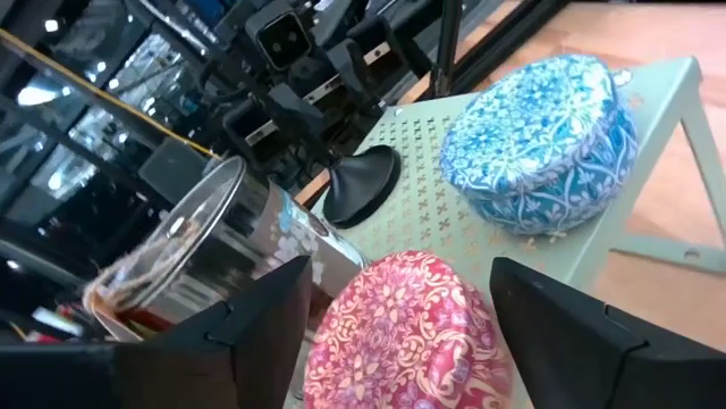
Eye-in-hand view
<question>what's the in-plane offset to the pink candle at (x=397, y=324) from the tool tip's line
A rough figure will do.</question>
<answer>You'd go 0 centimetres left and 1 centimetre down.</answer>
